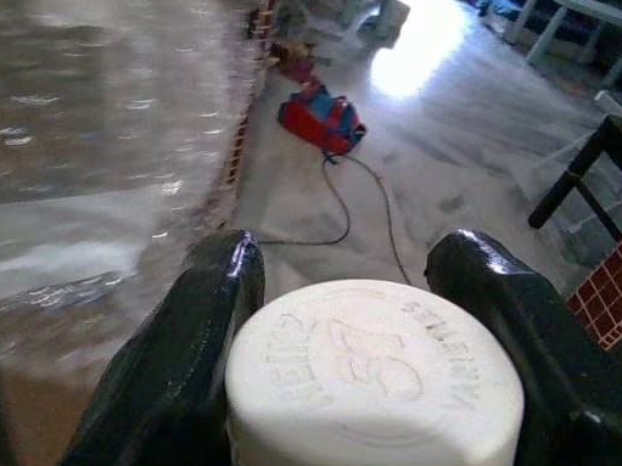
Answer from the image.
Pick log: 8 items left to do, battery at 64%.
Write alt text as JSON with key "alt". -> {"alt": "A white cap embossed with 57 between two black gripper fingers, with a red and blue bag and a cord on the floor behind"}
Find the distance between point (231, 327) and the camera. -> 6.8 cm
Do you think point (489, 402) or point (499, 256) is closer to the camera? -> point (489, 402)
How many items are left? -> 8 items
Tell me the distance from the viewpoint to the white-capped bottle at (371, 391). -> 6.0 cm
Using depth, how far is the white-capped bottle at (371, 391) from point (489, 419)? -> 1.4 cm
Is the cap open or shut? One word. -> Shut
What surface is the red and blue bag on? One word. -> Floor
